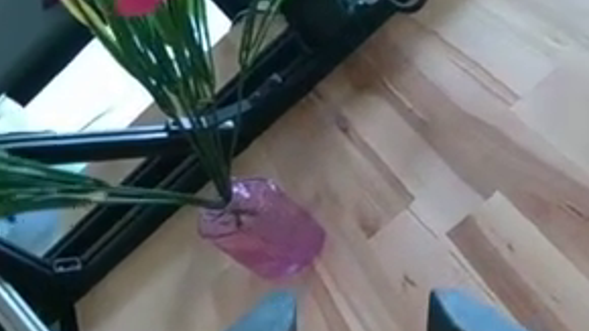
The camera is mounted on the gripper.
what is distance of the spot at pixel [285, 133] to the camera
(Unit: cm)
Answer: 59 cm
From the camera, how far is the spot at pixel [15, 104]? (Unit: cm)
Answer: 96 cm
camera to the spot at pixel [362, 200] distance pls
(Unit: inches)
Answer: 19 in
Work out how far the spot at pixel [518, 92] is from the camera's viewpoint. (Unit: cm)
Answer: 46 cm
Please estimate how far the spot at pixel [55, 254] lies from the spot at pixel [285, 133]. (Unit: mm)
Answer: 257 mm
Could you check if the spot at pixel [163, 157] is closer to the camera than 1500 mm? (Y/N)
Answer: Y
